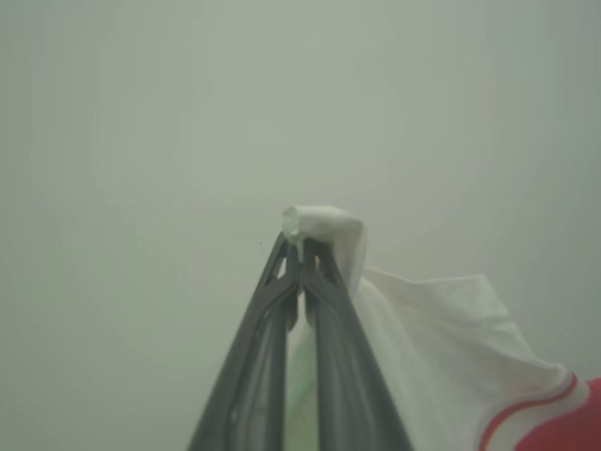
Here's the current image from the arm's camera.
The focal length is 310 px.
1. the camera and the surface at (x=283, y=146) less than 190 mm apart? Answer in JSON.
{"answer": false}
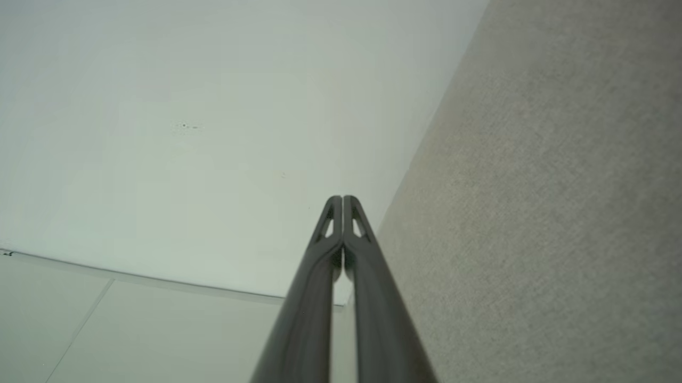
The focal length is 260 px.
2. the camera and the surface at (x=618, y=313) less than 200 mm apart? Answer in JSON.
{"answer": true}
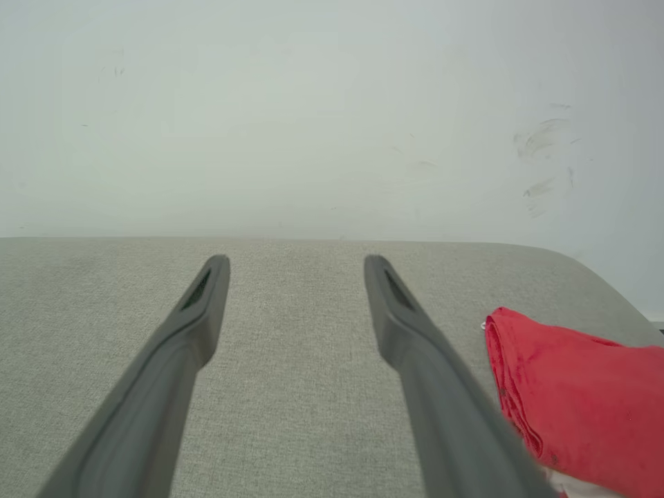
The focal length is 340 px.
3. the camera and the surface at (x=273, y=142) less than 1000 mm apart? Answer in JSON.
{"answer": true}
